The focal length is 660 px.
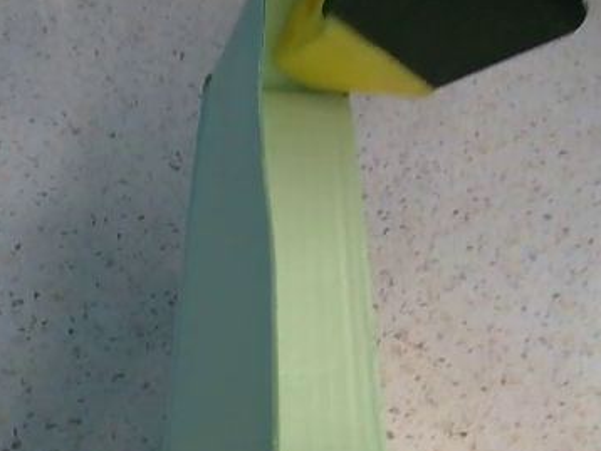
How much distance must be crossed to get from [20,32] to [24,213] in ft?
0.44

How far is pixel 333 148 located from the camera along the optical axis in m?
0.16

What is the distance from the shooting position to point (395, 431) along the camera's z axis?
9.15 inches

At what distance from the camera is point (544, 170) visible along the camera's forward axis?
34.1 cm

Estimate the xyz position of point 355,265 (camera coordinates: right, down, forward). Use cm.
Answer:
(1.1, 0.9, 13.8)

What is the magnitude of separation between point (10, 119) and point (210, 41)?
4.82 inches

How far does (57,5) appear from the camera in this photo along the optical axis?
37.6cm

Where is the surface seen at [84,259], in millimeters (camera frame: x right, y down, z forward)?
(-88, 14, 260)

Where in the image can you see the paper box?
[276, 391]

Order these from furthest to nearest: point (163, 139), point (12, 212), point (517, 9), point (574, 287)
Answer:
1. point (163, 139)
2. point (574, 287)
3. point (12, 212)
4. point (517, 9)

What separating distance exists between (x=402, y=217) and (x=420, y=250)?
20 millimetres

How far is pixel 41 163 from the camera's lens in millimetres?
292

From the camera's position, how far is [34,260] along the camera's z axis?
0.26 m

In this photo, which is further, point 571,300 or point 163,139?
point 163,139

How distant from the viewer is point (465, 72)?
16.0 centimetres

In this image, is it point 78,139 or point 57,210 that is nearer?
point 57,210

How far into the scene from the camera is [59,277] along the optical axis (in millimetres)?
252

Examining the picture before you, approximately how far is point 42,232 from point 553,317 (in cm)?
21.5
